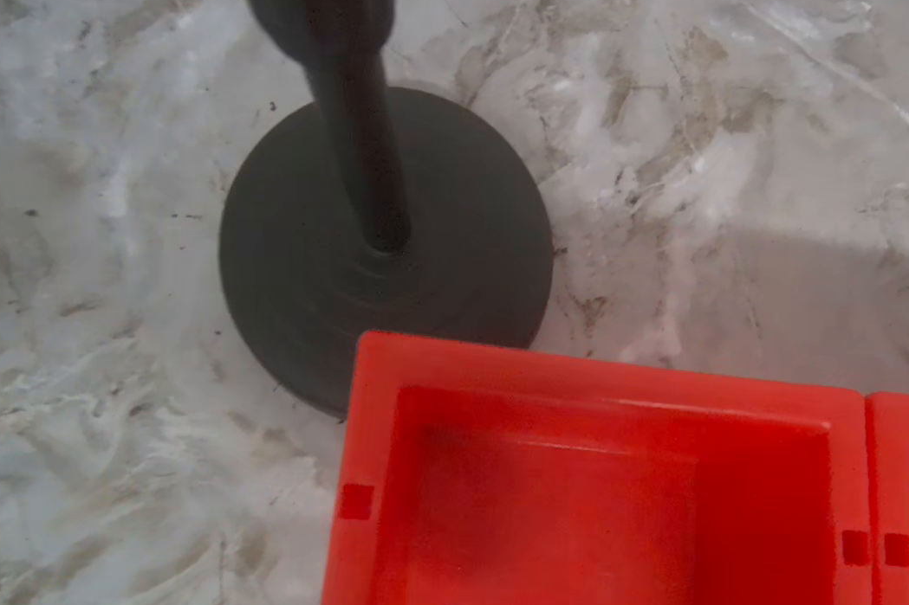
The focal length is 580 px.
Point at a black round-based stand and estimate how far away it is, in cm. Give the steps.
Location: (313, 286)
Edge pixels: (225, 296), (535, 181)
Span in pixels = √((535 − 225)² + (296 − 181)²) = 331 px
Physical span ≈ 11.1 cm
Distance = focal length × physical span / span in pixels = 580 × 11.1 / 331 = 19.5 cm
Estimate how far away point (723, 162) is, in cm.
23.6
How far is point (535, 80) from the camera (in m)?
0.23
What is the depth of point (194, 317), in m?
0.20
